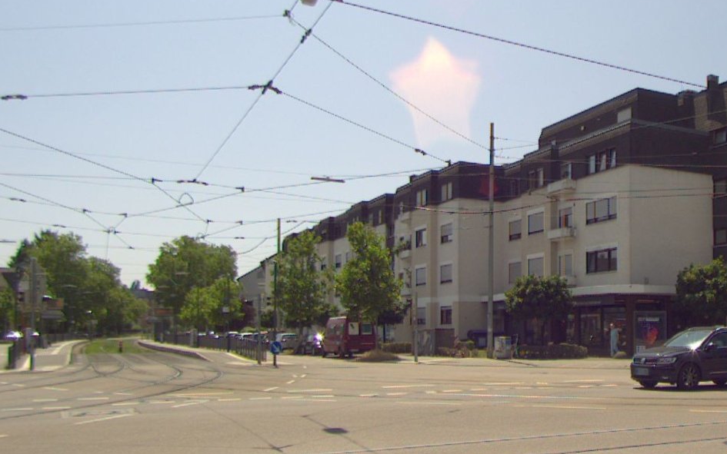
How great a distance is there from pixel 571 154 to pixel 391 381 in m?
28.8

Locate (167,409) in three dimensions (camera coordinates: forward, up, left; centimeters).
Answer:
(1327, -295, 321)

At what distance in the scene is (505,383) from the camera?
58.6 feet

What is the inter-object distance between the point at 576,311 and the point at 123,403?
33.5 meters

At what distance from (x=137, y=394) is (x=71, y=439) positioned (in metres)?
6.86

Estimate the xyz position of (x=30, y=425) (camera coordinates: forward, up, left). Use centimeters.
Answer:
(1136, -268, 453)

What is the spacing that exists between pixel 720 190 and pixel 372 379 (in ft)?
95.0

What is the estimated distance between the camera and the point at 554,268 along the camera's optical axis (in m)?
39.1

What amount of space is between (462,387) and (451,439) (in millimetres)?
8103

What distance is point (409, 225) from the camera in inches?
2258

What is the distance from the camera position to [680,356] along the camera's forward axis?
1860cm

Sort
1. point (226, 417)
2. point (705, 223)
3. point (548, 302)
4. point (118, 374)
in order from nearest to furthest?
point (226, 417), point (118, 374), point (548, 302), point (705, 223)

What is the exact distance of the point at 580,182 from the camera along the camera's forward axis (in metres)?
43.6

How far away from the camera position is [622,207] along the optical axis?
39508mm

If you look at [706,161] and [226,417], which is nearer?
[226,417]

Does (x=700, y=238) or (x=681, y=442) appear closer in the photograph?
(x=681, y=442)

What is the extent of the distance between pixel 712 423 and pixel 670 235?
1271 inches

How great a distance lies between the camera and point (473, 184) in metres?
52.2

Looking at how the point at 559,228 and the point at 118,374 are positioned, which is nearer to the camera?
the point at 118,374

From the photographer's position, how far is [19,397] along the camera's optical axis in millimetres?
16669

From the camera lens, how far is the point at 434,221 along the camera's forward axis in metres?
54.5

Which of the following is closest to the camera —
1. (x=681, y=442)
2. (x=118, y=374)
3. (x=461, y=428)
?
(x=681, y=442)

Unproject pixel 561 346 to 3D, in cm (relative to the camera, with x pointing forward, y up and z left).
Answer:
(3835, -594, -1028)
